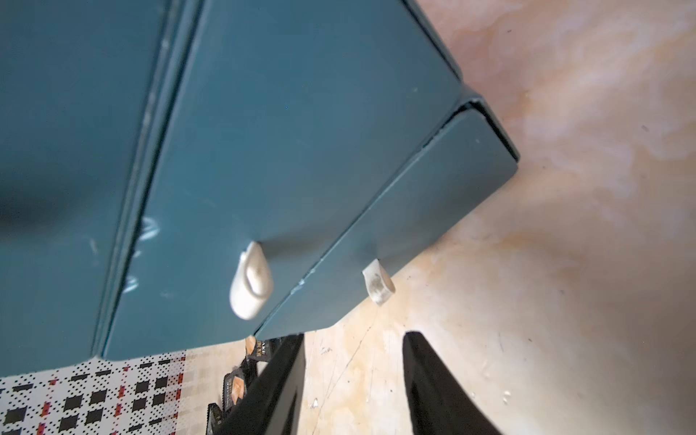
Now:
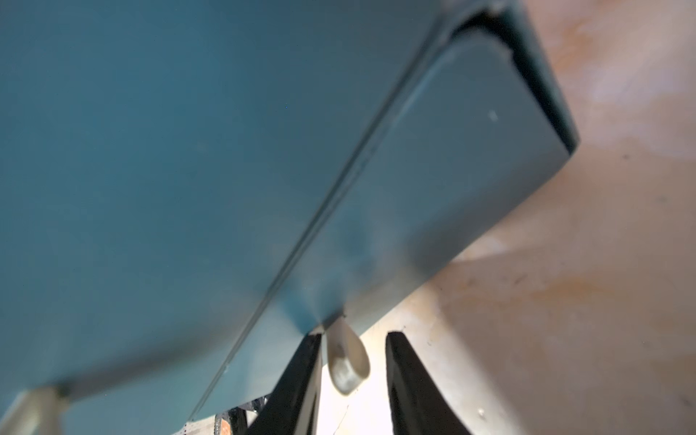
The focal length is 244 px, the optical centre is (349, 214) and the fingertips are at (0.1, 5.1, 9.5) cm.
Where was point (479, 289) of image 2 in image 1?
[462, 245]
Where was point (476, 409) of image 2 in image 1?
[456, 320]
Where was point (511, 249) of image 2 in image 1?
[482, 220]
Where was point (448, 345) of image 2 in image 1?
[439, 283]
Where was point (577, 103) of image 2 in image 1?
[518, 133]
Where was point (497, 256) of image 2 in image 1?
[474, 225]
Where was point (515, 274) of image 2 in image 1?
[483, 235]
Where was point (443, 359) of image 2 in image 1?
[435, 293]
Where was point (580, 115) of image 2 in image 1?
[520, 141]
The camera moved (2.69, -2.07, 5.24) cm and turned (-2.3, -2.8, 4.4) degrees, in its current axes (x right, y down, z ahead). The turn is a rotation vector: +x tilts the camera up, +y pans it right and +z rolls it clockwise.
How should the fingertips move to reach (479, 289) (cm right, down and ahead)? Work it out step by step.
Match in image 1: (462, 245)
Lens distortion: small
Without the rotation = (462, 245) rotated by (2.3, 2.8, -4.4) degrees = (478, 226)
Parallax in y = 226 - 289 = -63 px
Pixels from centre = 226 - 214 = 12 px
Depth = (focal length · move down - pixels from centre · move ahead) / parallax = (244 · (-2.07) - 12 · 5.24) / (-63) = (-505.08 - 62.88) / (-63) = -567.96 / (-63) = 9.0 cm
Right of the camera ≈ 4.8 cm
Down from the camera ≈ 2.6 cm
From the fingertips = (right, down, depth) - fingertips = (4.8, 2.6, 9.0) - (0.1, 5.1, 9.5) = (4.7, -2.5, -0.5) cm
Would closing now pinch that exact spot? no
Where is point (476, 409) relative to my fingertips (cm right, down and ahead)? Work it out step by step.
Match in image 1: (456, 320)
Lens distortion: small
Without the rotation = (456, 320) rotated by (2.3, 2.8, -4.4) degrees = (476, 302)
Parallax in y = 302 - 409 = -107 px
Pixels from centre = 302 - 214 = 88 px
Depth = (focal length · move down - pixels from centre · move ahead) / parallax = (244 · (-2.07) - 88 · 5.24) / (-107) = (-505.08 - 461.12) / (-107) = -966.2 / (-107) = 9.0 cm
Right of the camera ≈ 4.7 cm
Down from the camera ≈ 6.8 cm
From the fingertips = (right, down, depth) - fingertips = (4.7, 6.8, 9.0) - (0.1, 5.1, 9.5) = (4.6, 1.7, -0.5) cm
Would closing now pinch that exact spot? maybe
